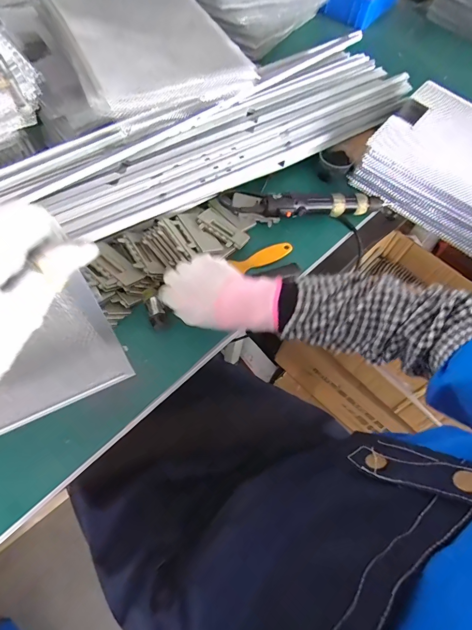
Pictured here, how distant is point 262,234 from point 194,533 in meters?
0.48

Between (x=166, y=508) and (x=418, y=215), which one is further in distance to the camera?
(x=418, y=215)

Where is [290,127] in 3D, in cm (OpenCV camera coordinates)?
(9.9, -33.8, 64.2)

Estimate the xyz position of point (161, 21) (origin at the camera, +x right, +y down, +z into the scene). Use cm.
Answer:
(-12.0, -47.3, 57.5)

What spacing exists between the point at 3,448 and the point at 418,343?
1.527ft

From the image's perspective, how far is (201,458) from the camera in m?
0.52

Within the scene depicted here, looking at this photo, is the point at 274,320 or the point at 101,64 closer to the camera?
the point at 274,320

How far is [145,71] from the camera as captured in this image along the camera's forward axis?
0.54 m

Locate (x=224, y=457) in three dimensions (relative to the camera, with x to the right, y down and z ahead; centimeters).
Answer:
(-1.7, 20.4, 51.0)

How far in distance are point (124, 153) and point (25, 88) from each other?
14.9 centimetres

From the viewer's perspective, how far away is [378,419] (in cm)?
82.0

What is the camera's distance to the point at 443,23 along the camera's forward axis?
848mm

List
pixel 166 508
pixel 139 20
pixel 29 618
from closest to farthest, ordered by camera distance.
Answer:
1. pixel 166 508
2. pixel 139 20
3. pixel 29 618

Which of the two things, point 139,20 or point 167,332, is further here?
point 139,20

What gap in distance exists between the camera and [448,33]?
2.768ft

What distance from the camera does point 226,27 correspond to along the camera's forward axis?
2.576 feet

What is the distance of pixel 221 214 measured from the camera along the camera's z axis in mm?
612

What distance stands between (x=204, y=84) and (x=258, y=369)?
0.87m

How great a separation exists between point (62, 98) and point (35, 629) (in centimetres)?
123.3

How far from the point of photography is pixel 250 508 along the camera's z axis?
40.4cm

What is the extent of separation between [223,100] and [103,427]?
53.5cm

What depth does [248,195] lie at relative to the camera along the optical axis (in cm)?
63.4

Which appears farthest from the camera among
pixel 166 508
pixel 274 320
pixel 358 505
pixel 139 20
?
pixel 139 20
